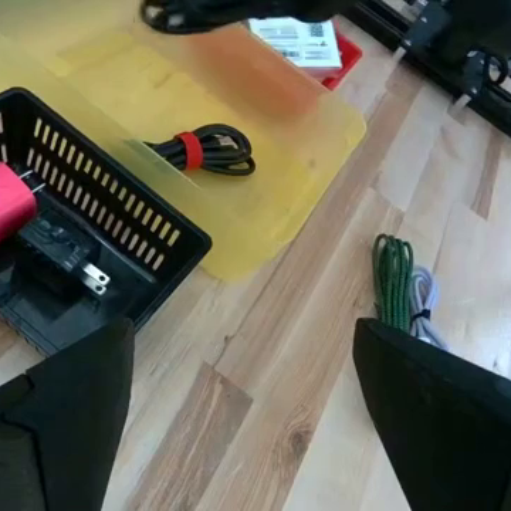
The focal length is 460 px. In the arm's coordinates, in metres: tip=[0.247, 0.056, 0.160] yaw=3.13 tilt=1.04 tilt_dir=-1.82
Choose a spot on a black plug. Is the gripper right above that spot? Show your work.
Black plug: pixel (57, 256)
Where the gripper would land: (101, 479)
Error right in the picture ~ -0.047 m
Error up in the picture ~ 0.104 m
Picture right, in the arm's axes = (cos(yaw), sin(yaw)) = (cos(3.13), sin(3.13)) = (-1.000, 0.012)
Picture up, in the arm's axes = (-sin(yaw), cos(yaw)) = (-0.012, -1.000)
Move = error right * picture right + error up * picture up = -0.047 * (-1.000, 0.012) + 0.104 * (-0.012, -1.000) = (0.046, -0.105) m
Target = tip + move = (0.247, 0.056) + (0.046, -0.105) = (0.293, -0.049) m
Length of the move = sqrt(0.046**2 + (-0.105)**2) = 0.115 m
Lined up (within 0.02 m)? 0.115 >= 0.02, so no
